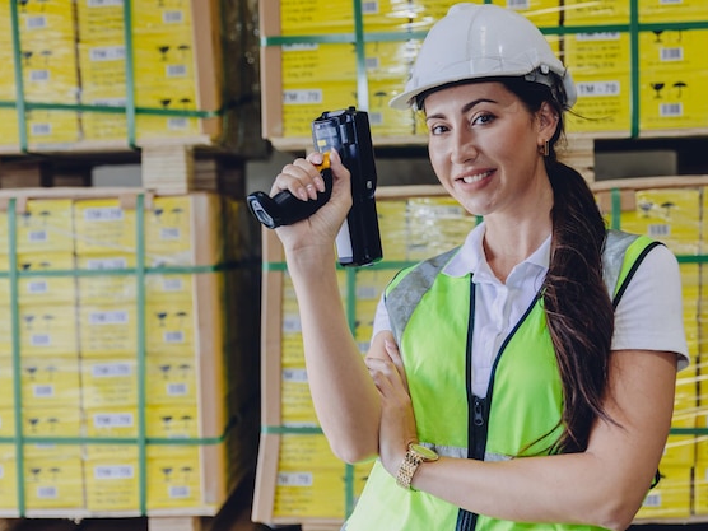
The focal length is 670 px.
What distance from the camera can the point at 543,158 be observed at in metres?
1.52

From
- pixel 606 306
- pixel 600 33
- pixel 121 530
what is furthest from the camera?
pixel 121 530

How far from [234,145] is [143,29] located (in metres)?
0.65

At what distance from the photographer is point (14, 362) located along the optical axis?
2882mm

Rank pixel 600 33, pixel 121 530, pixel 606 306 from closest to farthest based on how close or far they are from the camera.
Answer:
pixel 606 306 → pixel 600 33 → pixel 121 530

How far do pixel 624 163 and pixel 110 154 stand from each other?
108 inches

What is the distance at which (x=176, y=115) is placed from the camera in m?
2.84

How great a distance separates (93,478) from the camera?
2893mm

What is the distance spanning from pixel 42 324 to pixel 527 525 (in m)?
2.32

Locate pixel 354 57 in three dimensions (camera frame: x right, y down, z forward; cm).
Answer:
(0, -84, 271)

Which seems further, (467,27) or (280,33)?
(280,33)

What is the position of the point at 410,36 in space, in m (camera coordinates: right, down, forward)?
(0.23, -0.91, 2.66)

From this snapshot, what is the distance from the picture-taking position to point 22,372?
2886 millimetres

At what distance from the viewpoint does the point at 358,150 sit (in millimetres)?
1316

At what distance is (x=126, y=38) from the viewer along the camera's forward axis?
2.81m

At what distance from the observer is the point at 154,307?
2866mm

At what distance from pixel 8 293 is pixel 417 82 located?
223 cm

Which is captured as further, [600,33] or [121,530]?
[121,530]

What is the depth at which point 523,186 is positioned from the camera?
145 centimetres

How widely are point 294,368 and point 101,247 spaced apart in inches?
38.8

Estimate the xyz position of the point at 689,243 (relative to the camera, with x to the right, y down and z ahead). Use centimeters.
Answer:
(130, -8, 260)

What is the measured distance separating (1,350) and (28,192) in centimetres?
70
